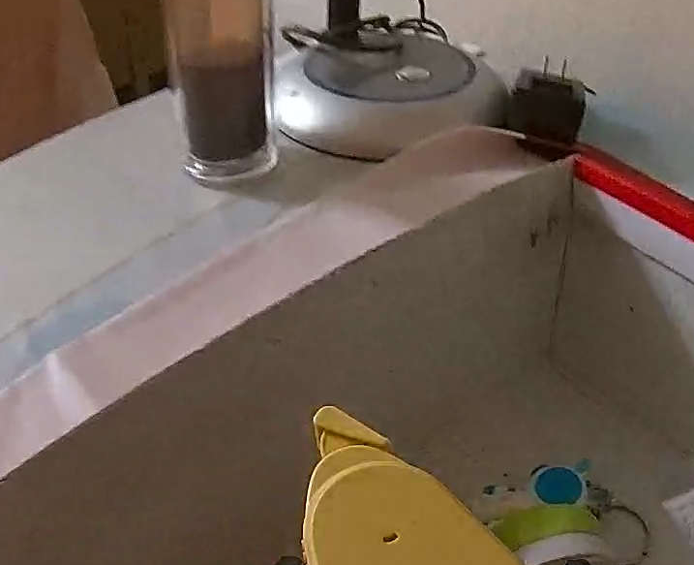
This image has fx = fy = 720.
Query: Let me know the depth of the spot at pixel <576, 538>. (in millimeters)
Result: 209 mm
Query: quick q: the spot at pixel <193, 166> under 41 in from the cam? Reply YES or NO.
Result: YES
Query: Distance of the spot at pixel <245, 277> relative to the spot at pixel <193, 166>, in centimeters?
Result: 11.0 cm
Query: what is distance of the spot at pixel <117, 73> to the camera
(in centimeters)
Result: 92.2 cm
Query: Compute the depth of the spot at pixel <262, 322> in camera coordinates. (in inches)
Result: 8.2 in
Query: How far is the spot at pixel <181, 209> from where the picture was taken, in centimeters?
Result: 43.6 cm
